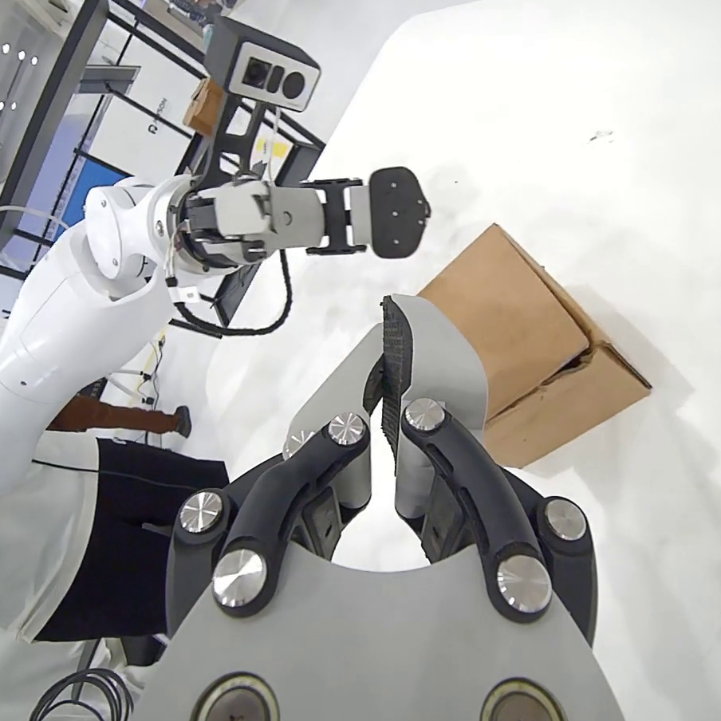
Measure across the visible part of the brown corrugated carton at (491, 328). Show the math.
True span ~ 11.0 cm
Opposite edges: (441, 271), (582, 433)
Span in the image = sqrt((582 - 441)**2 + (433 - 271)**2) = 215 px
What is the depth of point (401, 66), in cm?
46.6
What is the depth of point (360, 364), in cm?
11.0
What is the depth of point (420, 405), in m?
0.088
